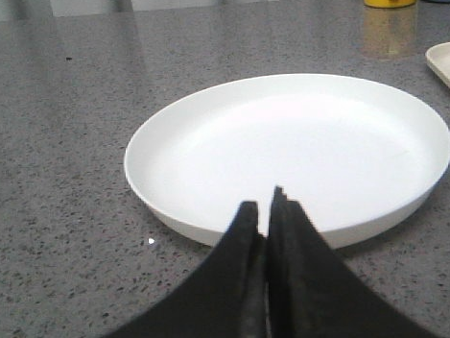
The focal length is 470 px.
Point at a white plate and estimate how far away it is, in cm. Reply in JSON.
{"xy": [355, 148], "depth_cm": 29.3}
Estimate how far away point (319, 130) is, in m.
0.319
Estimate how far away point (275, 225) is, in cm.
11.1
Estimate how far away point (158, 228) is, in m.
0.238
